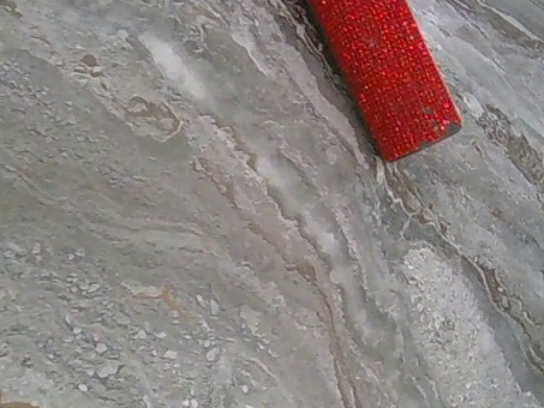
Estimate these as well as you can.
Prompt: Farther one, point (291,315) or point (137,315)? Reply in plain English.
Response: Point (291,315) is deeper.

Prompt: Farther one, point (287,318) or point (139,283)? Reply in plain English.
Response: Point (287,318) is deeper.

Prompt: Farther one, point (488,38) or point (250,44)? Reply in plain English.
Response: Point (488,38) is deeper.

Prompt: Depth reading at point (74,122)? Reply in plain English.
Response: Close to 19.3 cm.

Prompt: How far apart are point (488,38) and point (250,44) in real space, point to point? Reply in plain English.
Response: Best guess: 18.4 cm.

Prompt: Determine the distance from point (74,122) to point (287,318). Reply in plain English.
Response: The distance is about 10.9 cm.

